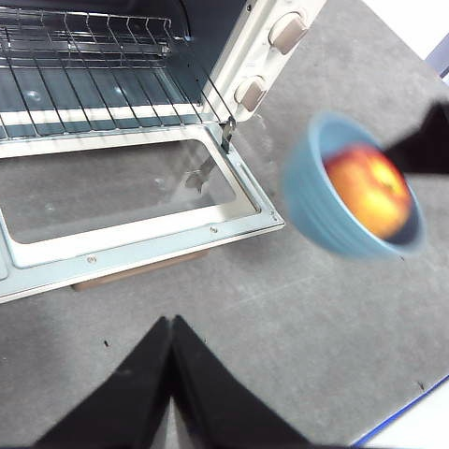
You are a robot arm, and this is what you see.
The bowl near <314, 210>: left or right of the hand?
right
Estimate depth: the bowl near <314, 210>.
33.2 centimetres
